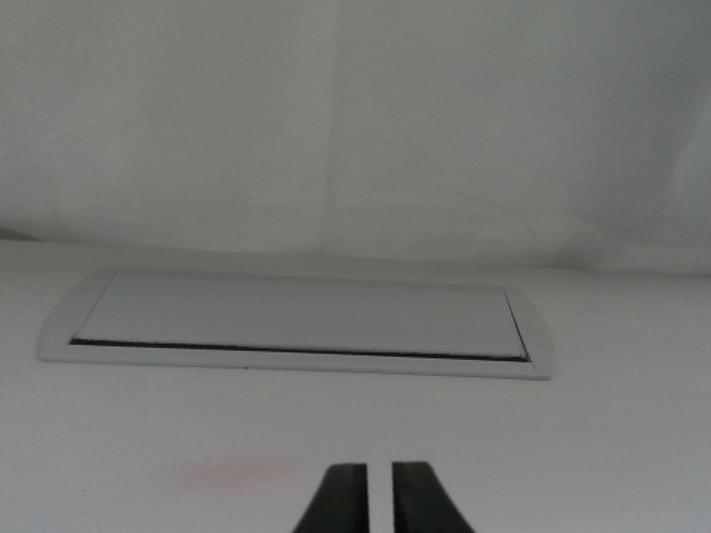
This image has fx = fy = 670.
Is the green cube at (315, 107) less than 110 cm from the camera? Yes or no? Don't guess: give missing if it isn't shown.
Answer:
missing
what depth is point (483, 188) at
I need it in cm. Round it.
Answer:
54 cm
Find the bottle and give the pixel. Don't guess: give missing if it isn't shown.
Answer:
missing
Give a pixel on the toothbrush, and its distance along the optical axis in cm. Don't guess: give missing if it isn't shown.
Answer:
missing
